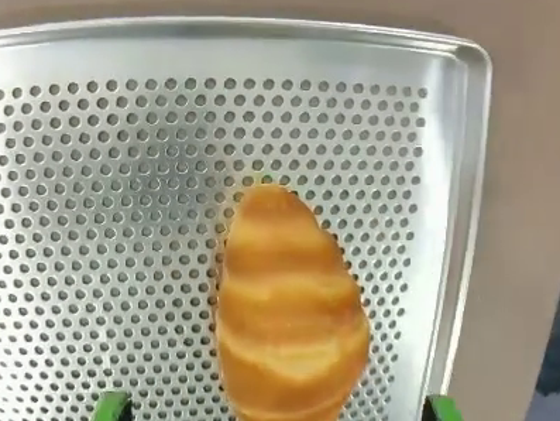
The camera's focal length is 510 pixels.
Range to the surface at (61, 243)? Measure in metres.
0.209
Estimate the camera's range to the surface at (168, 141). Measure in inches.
8.2
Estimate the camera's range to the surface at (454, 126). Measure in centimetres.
23.6
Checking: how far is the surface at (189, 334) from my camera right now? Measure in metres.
0.233
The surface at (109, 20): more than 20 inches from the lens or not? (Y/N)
N
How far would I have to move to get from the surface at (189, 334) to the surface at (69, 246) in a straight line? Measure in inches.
2.7
